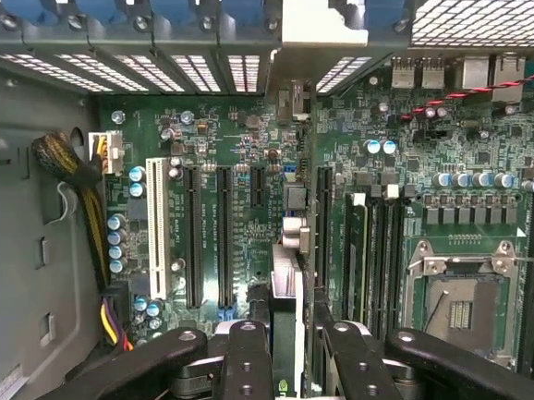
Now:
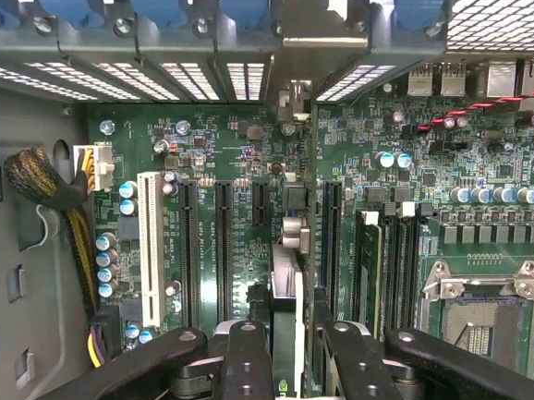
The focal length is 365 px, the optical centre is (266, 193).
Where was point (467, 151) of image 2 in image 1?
[447, 138]
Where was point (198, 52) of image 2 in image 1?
[203, 44]
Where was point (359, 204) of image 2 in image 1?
[349, 188]
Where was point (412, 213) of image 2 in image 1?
[396, 195]
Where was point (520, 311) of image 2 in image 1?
[498, 287]
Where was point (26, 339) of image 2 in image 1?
[47, 305]
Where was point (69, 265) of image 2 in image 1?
[84, 242]
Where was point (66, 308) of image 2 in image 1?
[80, 280]
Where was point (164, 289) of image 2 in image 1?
[170, 265]
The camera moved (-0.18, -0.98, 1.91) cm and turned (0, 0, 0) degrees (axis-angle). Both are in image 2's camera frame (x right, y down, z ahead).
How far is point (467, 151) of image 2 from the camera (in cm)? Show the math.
In image 1: (447, 138)
Lens distortion: small
Without the rotation = (447, 138) rotated by (0, 0, 0) degrees = (447, 138)
Shift in x = 447 - 467 = -20 px
Pixels from centre = 447 - 266 = 181 px
Depth = (focal length × move right - pixels from centre × move ahead) / shift = (365 × (-0.18) - 181 × 1.91) / (-20) = (-65.7 - 345.71) / (-20) = -411.41 / (-20) = 20.6 cm
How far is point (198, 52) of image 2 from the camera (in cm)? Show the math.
In image 1: (203, 44)
Lens distortion: small
Without the rotation = (203, 44) rotated by (0, 0, 0) degrees = (203, 44)
Shift in y = 44 - 52 = -8 px, too small to triangulate
Depth ≈ 9.8 cm
